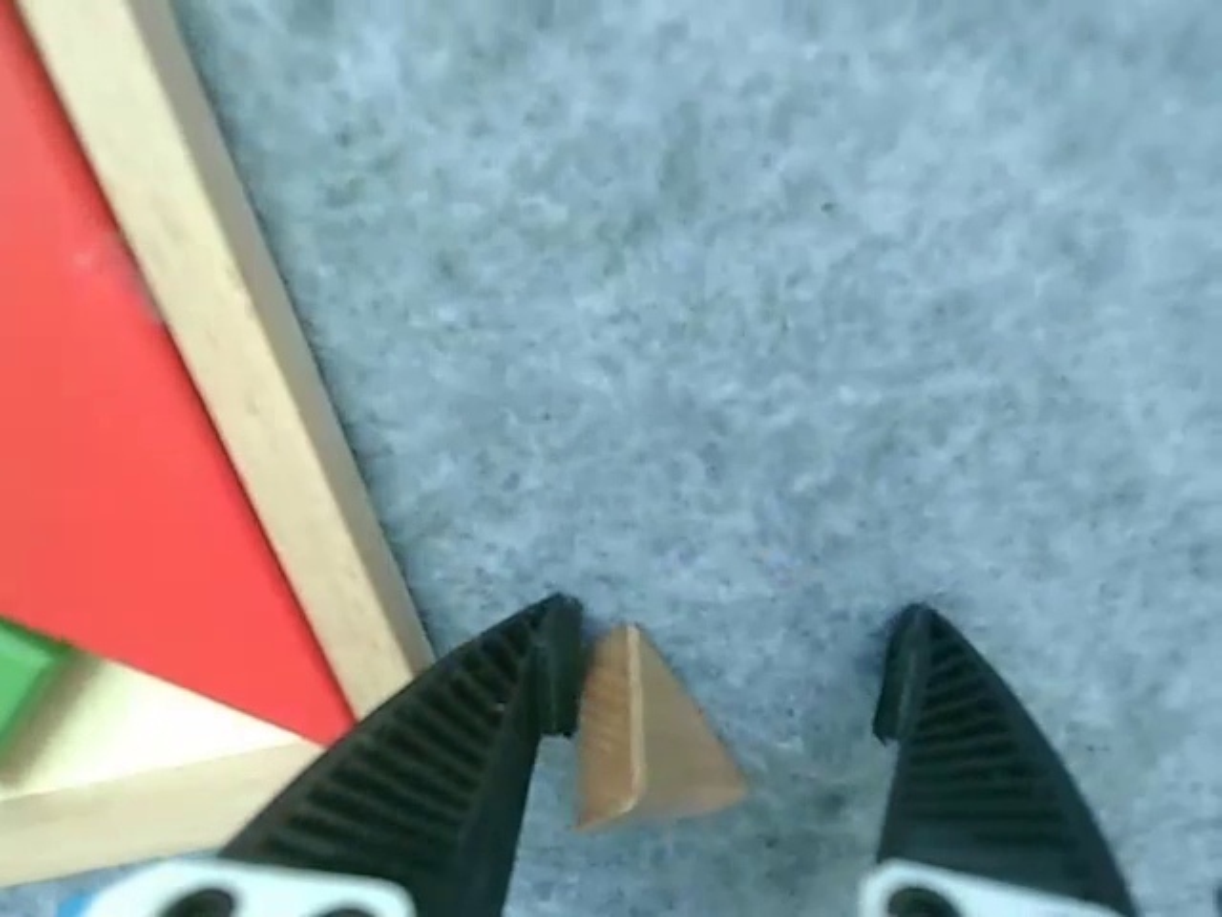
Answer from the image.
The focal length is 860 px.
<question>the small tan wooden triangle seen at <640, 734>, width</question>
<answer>1.9 centimeters</answer>
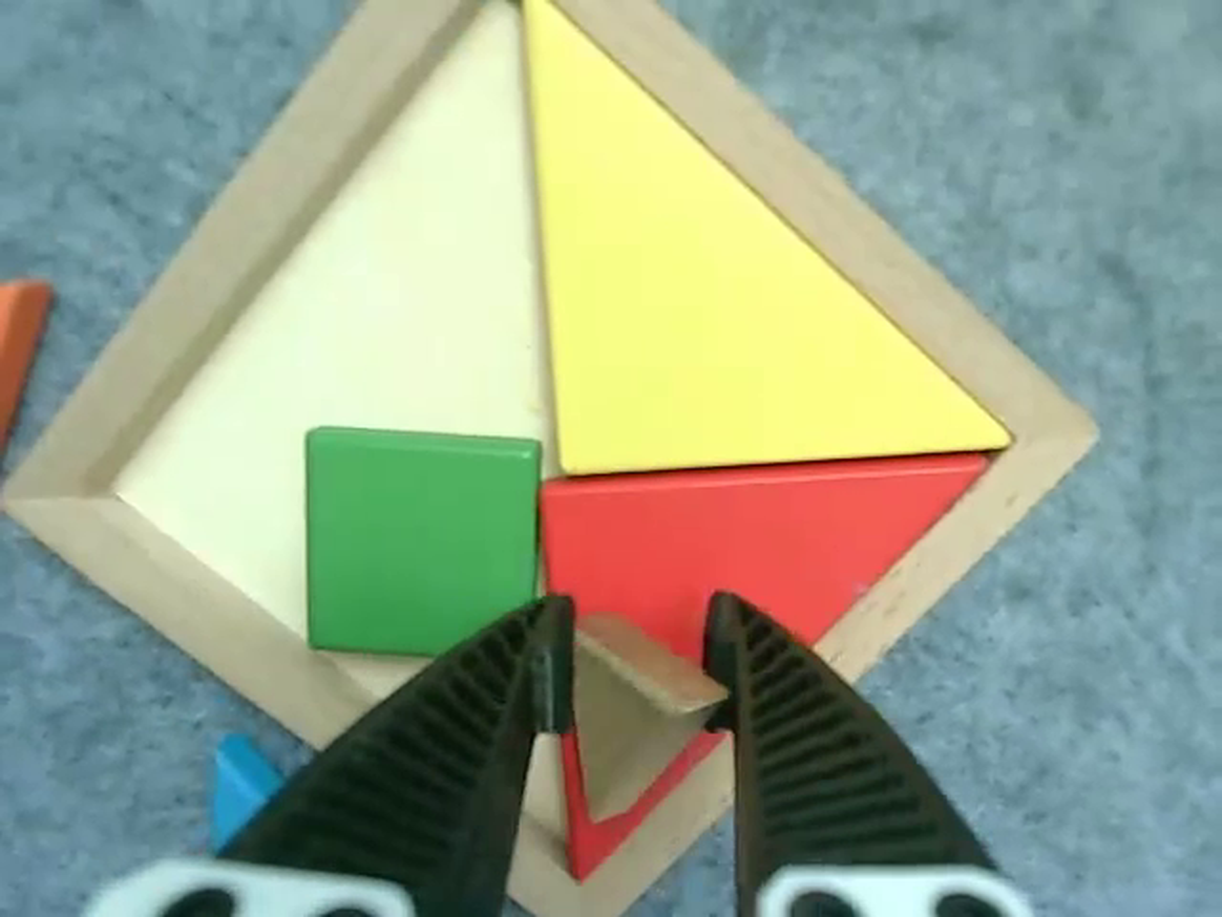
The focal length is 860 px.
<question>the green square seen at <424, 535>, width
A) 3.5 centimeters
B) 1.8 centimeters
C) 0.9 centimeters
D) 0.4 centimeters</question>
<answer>A) 3.5 centimeters</answer>
